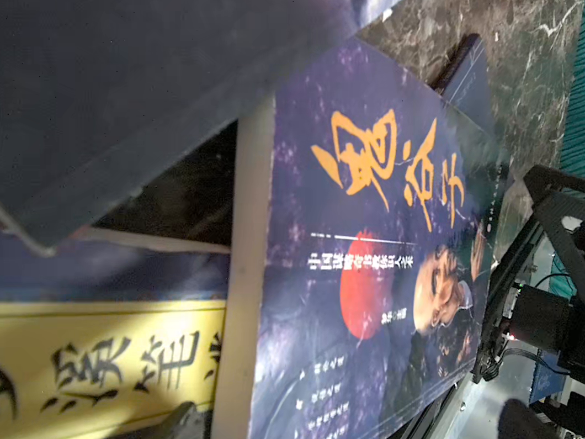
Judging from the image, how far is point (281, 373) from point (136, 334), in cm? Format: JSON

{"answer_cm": 4.0}

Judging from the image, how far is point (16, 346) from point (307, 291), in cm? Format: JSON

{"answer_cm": 6.6}

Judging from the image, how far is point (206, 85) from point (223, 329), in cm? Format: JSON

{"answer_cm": 6.2}

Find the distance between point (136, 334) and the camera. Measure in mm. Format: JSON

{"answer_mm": 94}

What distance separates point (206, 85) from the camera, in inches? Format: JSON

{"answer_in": 3.3}

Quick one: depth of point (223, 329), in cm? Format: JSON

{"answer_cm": 10.9}

